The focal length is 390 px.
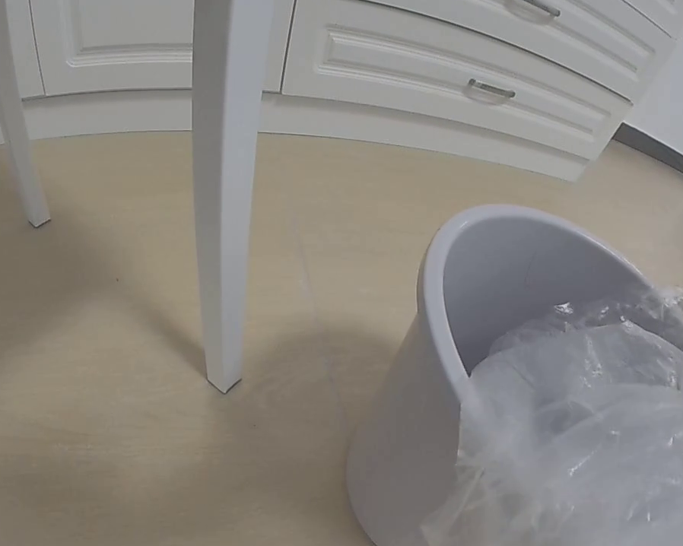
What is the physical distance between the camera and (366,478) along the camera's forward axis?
26.7 cm

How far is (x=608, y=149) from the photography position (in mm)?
1415

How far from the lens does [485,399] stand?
0.445 feet

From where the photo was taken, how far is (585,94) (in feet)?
2.582

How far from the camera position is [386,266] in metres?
0.556

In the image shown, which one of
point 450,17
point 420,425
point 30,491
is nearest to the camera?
point 420,425

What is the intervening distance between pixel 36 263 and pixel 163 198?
0.199 meters

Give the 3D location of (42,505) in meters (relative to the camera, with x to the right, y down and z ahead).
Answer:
(-0.262, 0.185, 0.244)

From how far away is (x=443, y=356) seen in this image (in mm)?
151

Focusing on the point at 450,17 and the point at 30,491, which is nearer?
the point at 30,491

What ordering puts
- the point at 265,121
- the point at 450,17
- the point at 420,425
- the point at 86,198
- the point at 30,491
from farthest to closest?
the point at 265,121 > the point at 450,17 > the point at 86,198 > the point at 30,491 > the point at 420,425

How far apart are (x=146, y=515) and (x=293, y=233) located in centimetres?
40.2

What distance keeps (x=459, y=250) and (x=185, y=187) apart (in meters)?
0.484

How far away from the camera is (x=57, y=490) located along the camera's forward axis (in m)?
0.257

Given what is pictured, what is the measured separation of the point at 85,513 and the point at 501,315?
0.378m

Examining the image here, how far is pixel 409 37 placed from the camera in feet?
2.154

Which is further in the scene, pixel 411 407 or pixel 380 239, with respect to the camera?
pixel 380 239

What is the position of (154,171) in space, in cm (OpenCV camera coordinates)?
(-29.2, -17.1, 59.9)

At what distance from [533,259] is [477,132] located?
668 millimetres

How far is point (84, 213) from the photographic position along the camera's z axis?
19.84 inches

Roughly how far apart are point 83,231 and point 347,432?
0.431 metres

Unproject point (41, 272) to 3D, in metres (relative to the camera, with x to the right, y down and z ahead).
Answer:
(-0.367, -0.019, 0.417)
